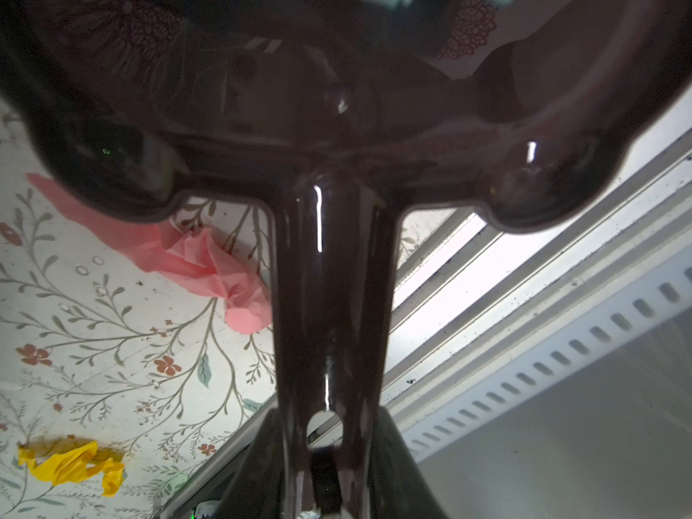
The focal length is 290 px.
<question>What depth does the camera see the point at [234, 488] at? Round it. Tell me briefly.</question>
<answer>Maybe 0.06 meters.</answer>
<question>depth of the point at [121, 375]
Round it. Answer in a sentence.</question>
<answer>Its depth is about 0.17 meters.</answer>
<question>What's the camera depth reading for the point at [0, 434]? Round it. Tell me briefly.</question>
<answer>Maybe 0.20 meters.</answer>
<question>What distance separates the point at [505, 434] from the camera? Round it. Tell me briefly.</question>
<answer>Approximately 0.22 meters.</answer>
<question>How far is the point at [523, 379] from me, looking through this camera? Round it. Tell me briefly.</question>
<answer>About 0.19 meters.</answer>
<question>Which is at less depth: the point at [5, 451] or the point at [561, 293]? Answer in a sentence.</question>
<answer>The point at [561, 293] sits closer.</answer>
